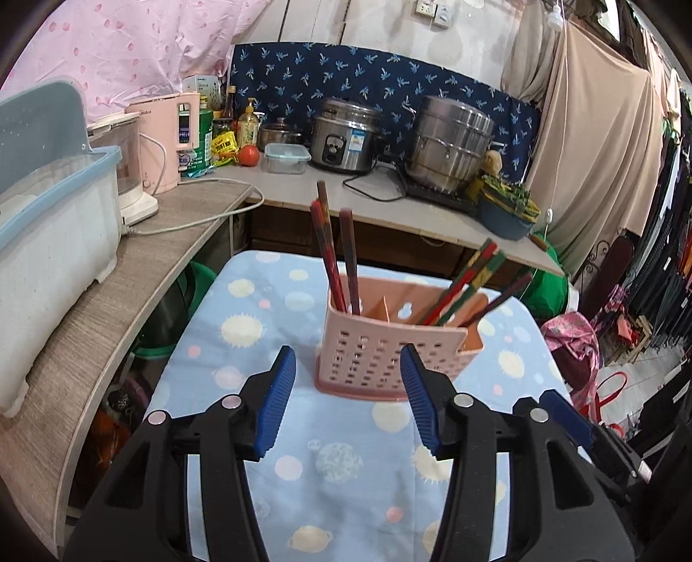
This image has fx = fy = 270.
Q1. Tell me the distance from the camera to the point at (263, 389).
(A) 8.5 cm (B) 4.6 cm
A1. A

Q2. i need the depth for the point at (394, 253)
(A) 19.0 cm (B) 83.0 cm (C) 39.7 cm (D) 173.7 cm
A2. B

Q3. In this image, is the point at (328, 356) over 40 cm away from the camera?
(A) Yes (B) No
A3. B

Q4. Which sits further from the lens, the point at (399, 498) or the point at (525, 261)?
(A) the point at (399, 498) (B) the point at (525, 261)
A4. B

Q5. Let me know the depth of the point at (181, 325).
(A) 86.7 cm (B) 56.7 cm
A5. B

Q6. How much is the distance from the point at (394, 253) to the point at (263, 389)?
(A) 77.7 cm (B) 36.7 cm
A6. A

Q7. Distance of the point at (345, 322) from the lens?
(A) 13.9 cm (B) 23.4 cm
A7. B

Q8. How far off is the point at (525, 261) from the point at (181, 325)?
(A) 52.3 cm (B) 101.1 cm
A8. B

